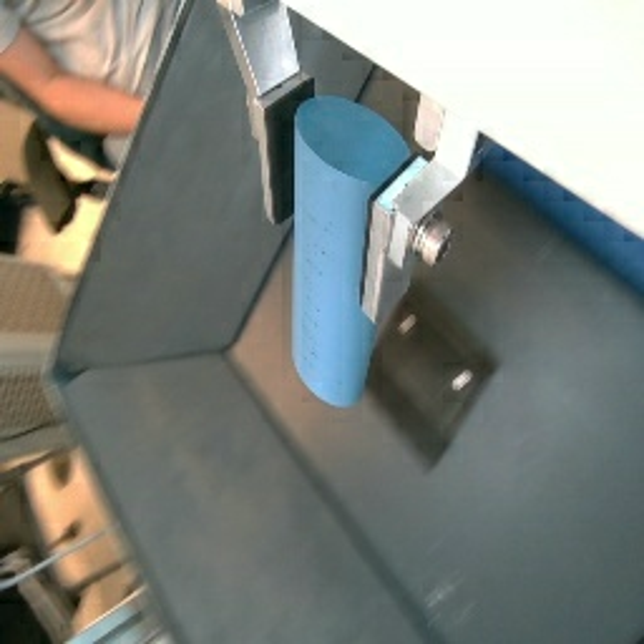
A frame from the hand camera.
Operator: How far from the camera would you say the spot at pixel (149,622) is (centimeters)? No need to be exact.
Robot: That's 46 cm.
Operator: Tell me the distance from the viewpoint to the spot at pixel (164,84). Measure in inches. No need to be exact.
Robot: I'd estimate 18 in.
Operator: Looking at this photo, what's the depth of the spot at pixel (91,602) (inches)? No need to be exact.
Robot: Estimated at 48 in.
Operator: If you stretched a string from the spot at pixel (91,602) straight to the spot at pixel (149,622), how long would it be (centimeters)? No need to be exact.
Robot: Looks like 100 cm.
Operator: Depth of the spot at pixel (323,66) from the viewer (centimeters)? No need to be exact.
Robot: Close to 48 cm.
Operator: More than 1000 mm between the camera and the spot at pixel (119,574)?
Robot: Yep
